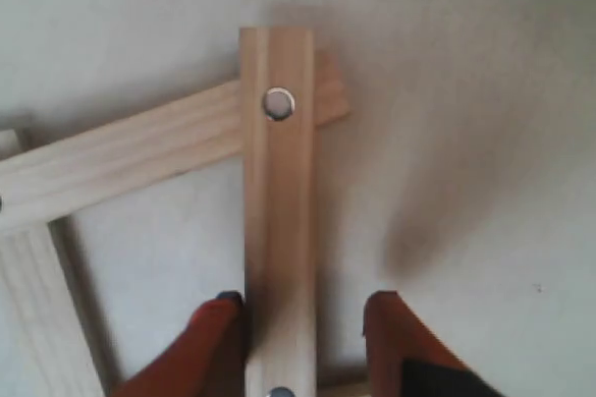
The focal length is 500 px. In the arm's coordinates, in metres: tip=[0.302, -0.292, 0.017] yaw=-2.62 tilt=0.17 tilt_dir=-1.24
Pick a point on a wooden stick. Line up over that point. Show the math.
Wooden stick: pixel (277, 56)
Spot straight below the gripper: (310, 327)
Error right in the picture ≈ -0.008 m
Error up in the picture ≈ 0.062 m
Picture right, in the arm's axes = (cos(yaw), sin(yaw)) = (cos(-2.62), sin(-2.62)) = (-0.867, -0.498)
Picture up, in the arm's axes = (-sin(yaw), cos(yaw)) = (0.498, -0.867)
Move = error right · picture right + error up · picture up = -0.008 · (-0.867, -0.498) + 0.062 · (0.498, -0.867) = (0.038, -0.050) m
Goal = tip + move = (0.302, -0.292) + (0.038, -0.050) = (0.340, -0.342) m
Distance to move = √(0.038² + (-0.050)²) = 0.063 m
Already lined up (within 0.02 m)? 0.063 ≥ 0.02, so no
